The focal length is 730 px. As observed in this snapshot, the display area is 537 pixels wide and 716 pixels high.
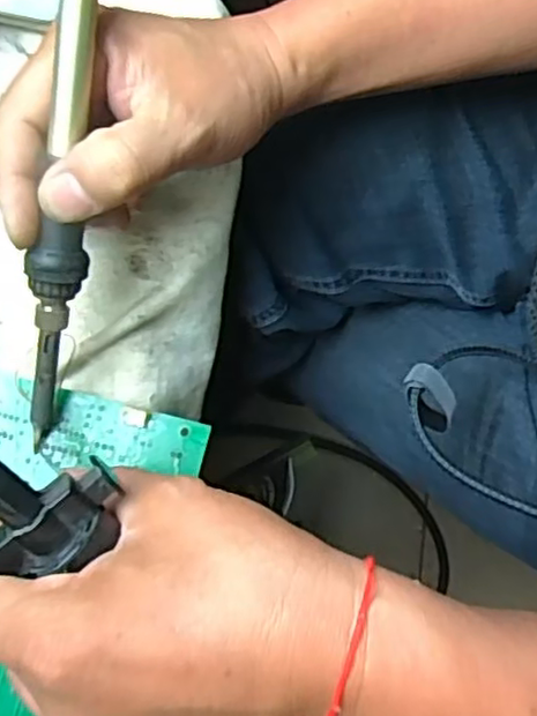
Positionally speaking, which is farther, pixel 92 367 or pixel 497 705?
pixel 92 367

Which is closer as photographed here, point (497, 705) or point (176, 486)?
point (497, 705)

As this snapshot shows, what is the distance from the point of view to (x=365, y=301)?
433mm

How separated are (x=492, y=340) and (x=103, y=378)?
0.767 ft

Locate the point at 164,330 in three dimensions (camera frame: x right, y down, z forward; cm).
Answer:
(-4.7, -1.3, 33.6)

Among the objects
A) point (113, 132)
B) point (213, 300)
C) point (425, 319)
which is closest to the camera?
point (113, 132)

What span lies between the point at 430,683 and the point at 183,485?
0.097m

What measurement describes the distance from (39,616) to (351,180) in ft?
0.861

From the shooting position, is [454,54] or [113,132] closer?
[113,132]

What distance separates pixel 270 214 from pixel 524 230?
0.141 meters

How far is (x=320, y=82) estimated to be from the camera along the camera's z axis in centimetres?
30.2

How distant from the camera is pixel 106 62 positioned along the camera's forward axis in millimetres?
258

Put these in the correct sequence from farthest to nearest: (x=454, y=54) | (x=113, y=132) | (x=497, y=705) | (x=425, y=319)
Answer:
(x=425, y=319) → (x=454, y=54) → (x=113, y=132) → (x=497, y=705)

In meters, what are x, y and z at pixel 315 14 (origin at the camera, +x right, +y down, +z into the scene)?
(0.020, -0.143, 0.290)

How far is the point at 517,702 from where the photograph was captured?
0.715 ft

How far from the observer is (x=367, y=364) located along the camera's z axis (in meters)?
0.449

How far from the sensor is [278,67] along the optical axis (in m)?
0.288

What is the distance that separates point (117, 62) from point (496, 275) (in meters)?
0.243

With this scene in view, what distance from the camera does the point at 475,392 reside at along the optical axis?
42.2 centimetres

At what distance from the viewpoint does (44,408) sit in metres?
0.297

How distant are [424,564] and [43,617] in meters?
0.819

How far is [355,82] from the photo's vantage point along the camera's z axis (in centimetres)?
31.1

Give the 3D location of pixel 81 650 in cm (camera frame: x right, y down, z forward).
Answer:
(-5.1, 8.0, 21.0)
